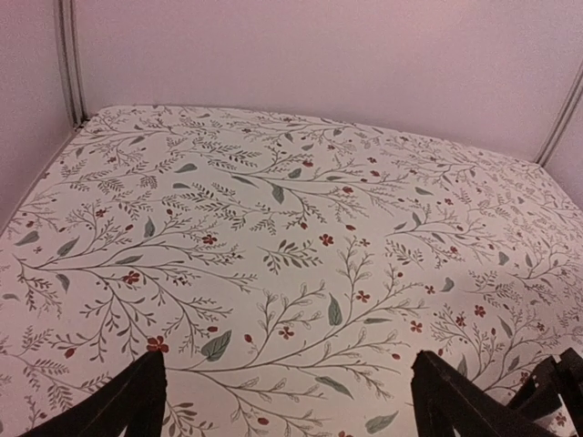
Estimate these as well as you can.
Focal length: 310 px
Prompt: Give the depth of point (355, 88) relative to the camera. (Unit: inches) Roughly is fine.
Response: 22 inches

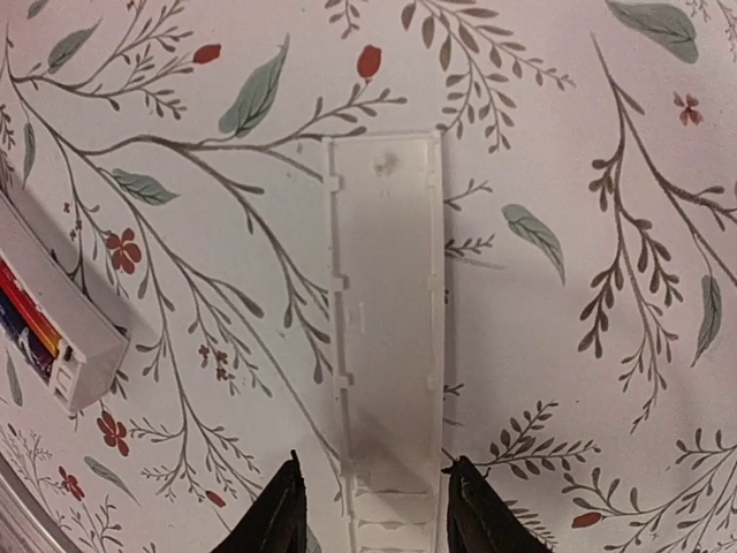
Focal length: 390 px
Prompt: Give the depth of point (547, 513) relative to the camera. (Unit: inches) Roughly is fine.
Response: 4 inches

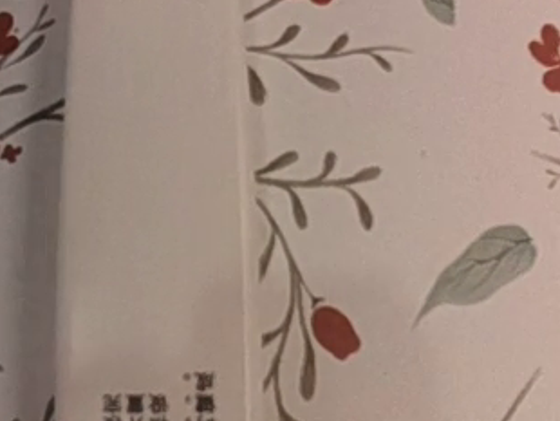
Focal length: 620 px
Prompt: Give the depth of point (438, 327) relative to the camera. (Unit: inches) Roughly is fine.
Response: 5 inches

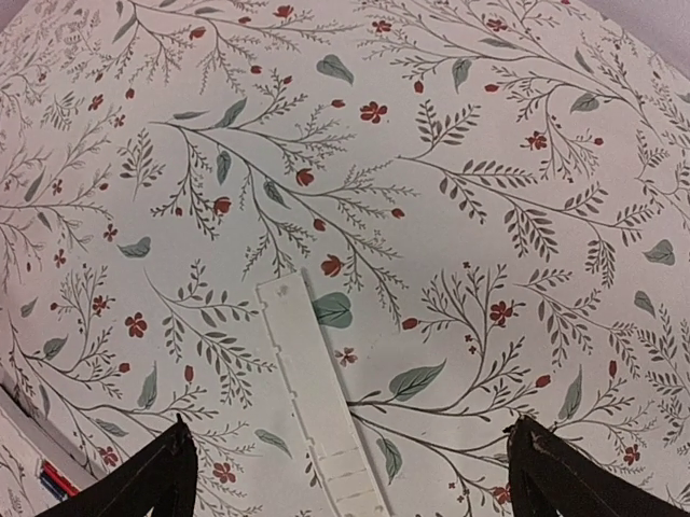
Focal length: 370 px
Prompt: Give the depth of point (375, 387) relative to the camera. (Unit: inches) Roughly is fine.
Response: 7 inches

